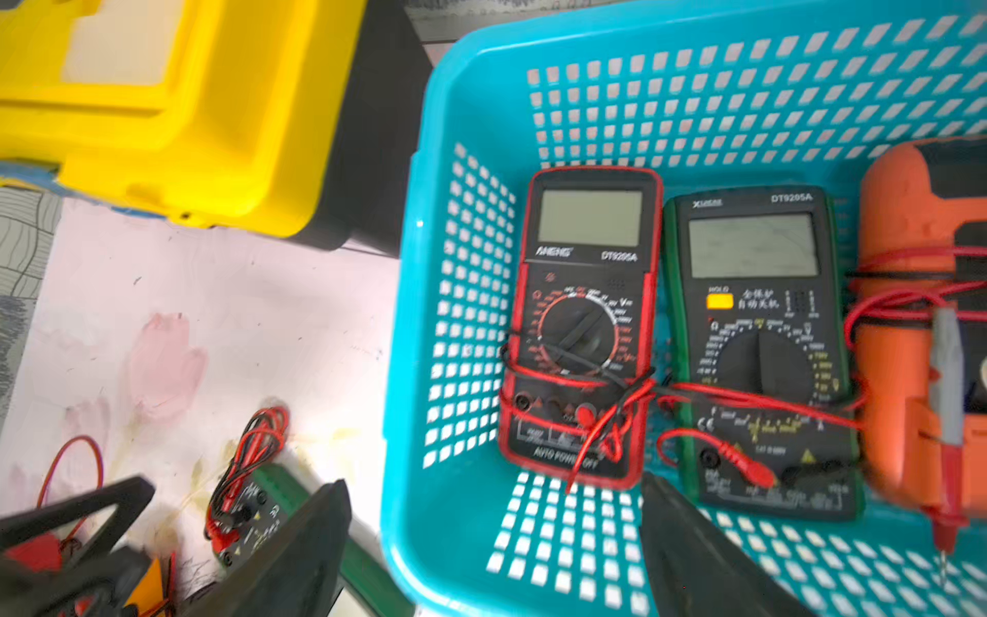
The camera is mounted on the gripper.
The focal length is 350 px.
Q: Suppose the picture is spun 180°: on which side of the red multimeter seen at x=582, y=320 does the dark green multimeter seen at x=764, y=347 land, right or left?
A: left
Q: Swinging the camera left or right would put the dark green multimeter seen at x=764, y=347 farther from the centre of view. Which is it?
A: left
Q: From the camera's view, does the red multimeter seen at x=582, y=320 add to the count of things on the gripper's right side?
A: yes
